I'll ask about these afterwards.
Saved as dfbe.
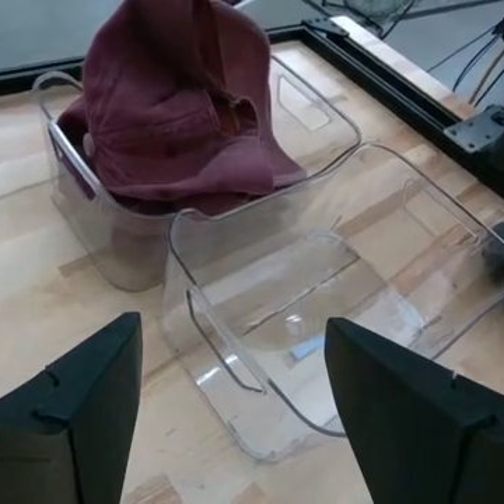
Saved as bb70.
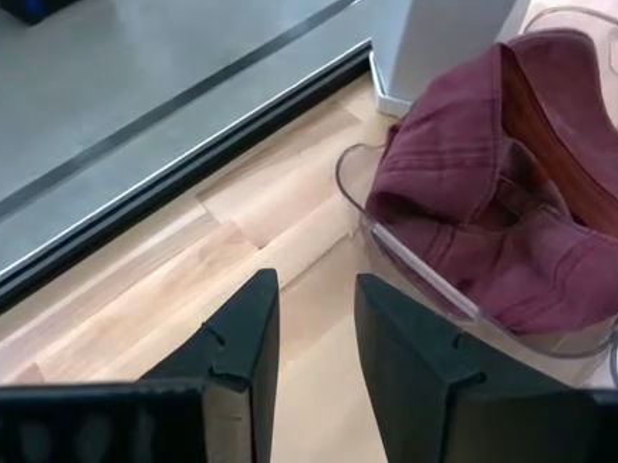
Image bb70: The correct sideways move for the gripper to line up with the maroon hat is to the right.
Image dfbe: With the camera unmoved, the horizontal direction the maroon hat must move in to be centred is right.
